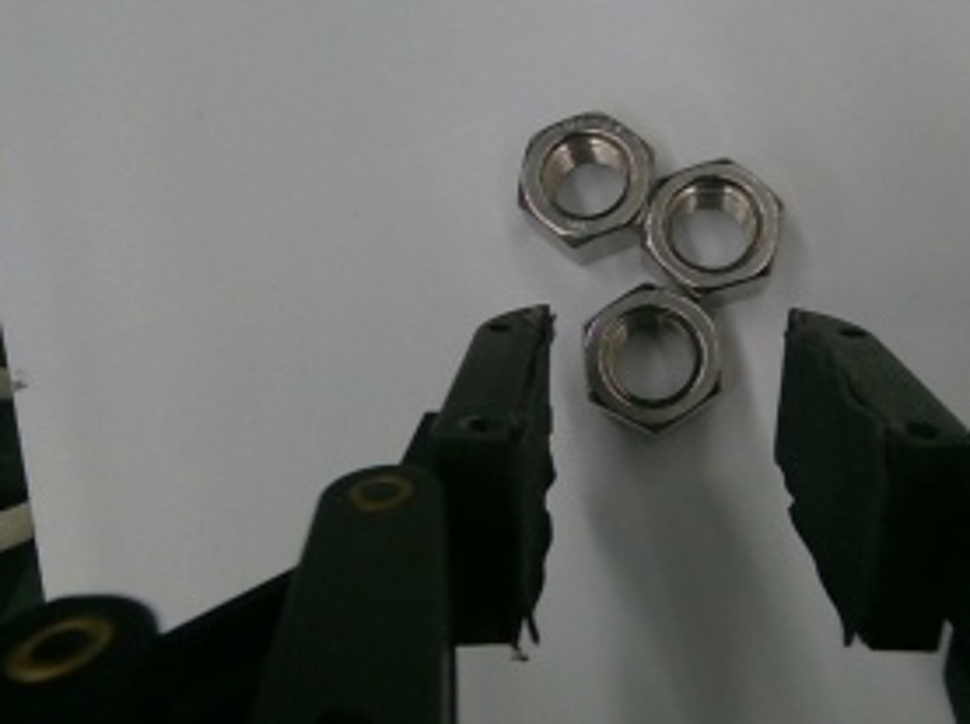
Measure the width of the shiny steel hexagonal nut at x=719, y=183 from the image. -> 2.1 cm
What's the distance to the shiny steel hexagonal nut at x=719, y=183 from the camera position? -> 12.1 cm
